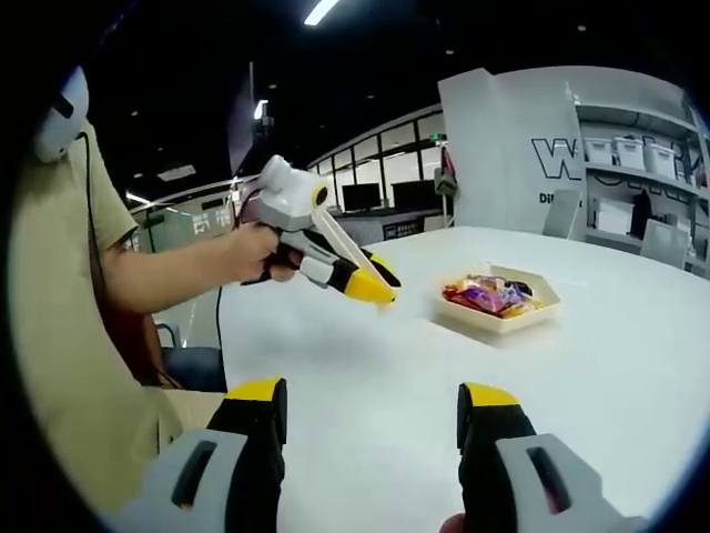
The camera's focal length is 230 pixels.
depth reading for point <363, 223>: 8.4 feet
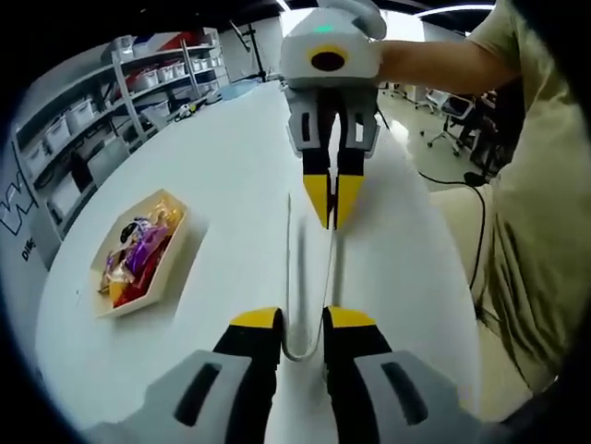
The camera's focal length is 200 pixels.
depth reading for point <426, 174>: 4.6 feet
